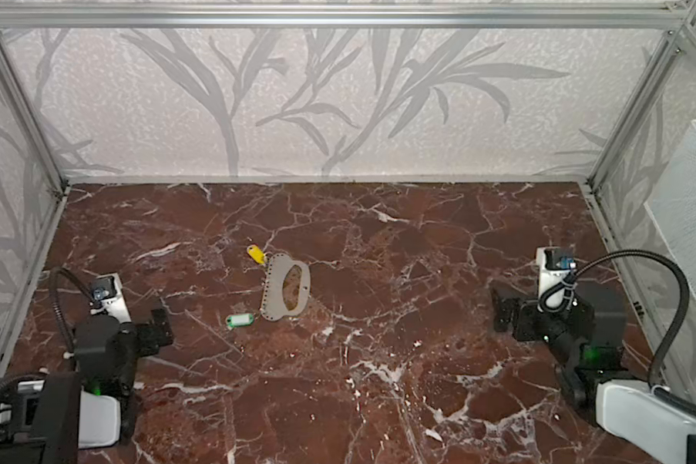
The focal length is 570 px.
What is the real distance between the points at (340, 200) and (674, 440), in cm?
77.5
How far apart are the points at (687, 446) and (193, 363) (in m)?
0.71
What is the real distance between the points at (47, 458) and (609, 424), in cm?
58.7
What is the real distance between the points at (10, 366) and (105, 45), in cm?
58.6
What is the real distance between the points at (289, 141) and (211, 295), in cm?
37.3
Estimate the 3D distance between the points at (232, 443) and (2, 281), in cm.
54.8
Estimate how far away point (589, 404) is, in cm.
66.5
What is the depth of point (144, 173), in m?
1.27
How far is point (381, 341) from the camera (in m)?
0.99
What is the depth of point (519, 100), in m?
1.14
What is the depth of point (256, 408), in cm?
91.8
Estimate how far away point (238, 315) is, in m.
1.03
